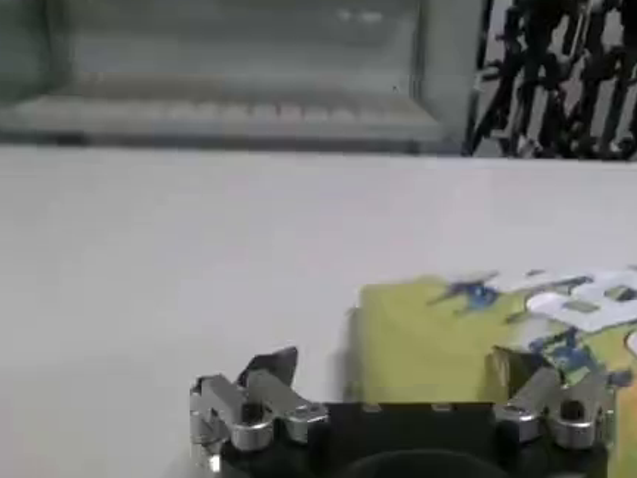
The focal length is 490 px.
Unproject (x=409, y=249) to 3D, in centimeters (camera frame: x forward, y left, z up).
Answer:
(37.9, -7.3, -0.8)

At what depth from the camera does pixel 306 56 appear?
1.312 meters

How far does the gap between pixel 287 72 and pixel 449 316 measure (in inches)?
46.20

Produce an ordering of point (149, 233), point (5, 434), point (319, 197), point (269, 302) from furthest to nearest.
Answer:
point (319, 197) > point (149, 233) > point (269, 302) > point (5, 434)

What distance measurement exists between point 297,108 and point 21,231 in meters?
0.821

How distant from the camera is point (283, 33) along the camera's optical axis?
50.65 inches

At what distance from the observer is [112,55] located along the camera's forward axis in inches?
51.01

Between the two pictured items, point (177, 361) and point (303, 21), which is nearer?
point (177, 361)

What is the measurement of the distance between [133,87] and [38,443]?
1172 mm

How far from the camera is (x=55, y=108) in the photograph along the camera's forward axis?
1.040 meters

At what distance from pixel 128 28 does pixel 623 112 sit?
4.401 ft

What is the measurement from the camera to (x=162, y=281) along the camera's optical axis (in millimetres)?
332

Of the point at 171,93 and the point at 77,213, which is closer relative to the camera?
the point at 77,213

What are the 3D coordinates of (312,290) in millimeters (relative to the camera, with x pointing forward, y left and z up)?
(324, 3, -34)

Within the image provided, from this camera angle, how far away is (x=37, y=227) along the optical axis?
402 millimetres

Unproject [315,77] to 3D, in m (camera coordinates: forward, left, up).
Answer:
(1.333, 0.005, 0.442)

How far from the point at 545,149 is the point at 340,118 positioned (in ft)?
1.580

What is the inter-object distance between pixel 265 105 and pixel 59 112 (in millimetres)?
414

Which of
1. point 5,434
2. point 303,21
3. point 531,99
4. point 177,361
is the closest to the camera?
point 5,434

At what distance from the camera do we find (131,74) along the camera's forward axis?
131.6 centimetres

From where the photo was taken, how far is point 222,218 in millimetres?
423

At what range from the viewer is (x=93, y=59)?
129.9 centimetres
